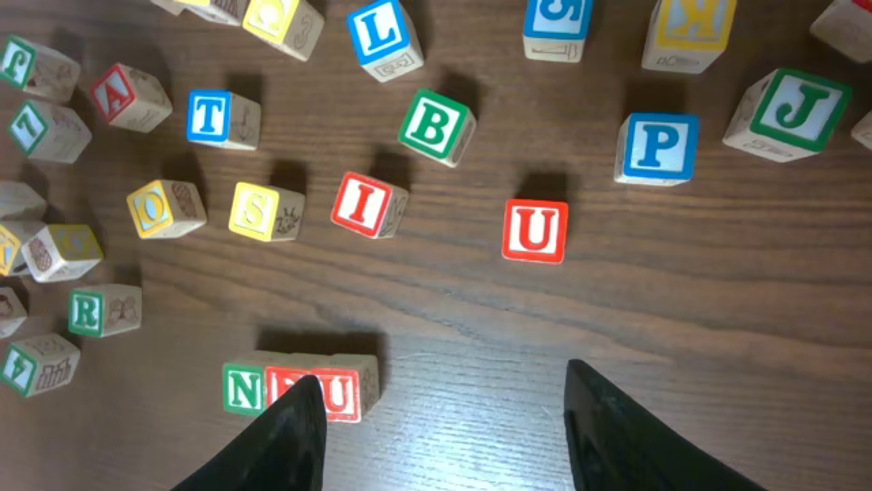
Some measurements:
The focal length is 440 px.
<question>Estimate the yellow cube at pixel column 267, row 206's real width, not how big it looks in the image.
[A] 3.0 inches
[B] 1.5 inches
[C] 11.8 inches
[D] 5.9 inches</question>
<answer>[B] 1.5 inches</answer>
